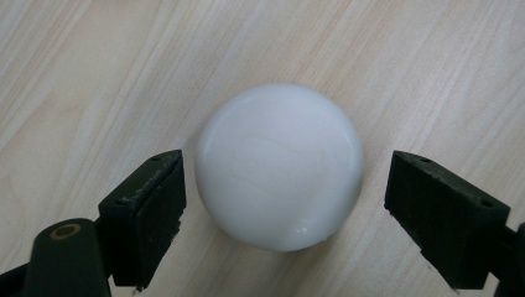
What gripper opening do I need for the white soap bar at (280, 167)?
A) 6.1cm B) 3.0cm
A)
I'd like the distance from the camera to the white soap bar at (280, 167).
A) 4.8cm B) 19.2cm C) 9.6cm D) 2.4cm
C)
